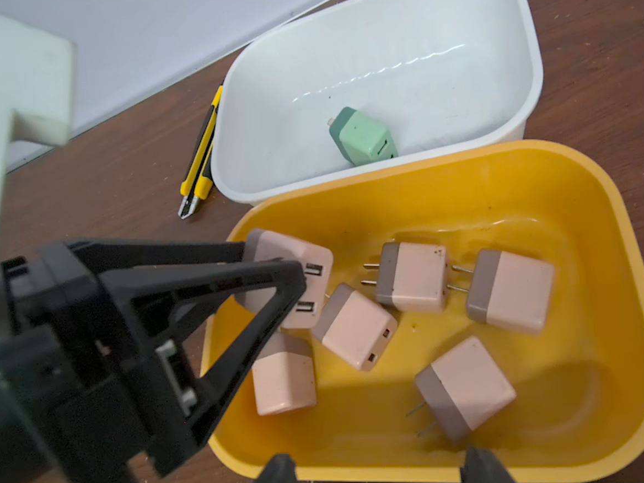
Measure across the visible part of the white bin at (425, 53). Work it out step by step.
True span ≈ 26.0 cm
Edges: (218, 116), (536, 37)
Span in pixels = sqrt((536 - 218)^2 + (116 - 37)^2) = 328 px
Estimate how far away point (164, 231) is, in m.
0.413
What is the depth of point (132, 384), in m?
0.127
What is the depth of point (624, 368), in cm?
19.0
